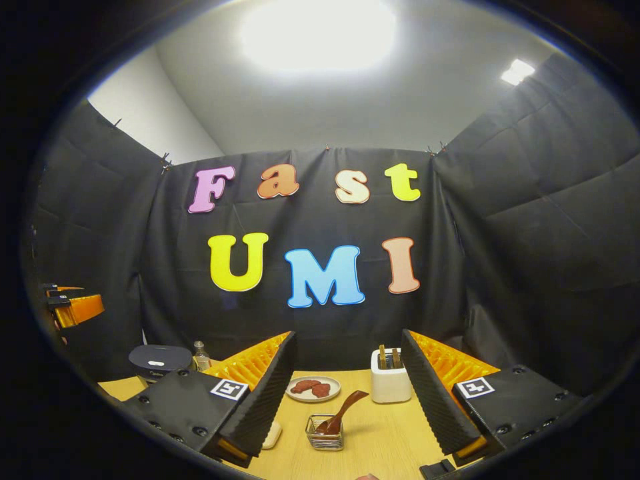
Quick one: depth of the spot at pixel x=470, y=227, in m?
0.875m
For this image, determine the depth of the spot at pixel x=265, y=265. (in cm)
101.6cm
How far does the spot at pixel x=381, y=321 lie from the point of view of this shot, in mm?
894mm
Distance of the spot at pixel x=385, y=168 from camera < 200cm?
yes
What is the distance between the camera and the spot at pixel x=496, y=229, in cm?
68.4cm
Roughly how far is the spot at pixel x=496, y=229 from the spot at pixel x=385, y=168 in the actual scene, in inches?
30.1in
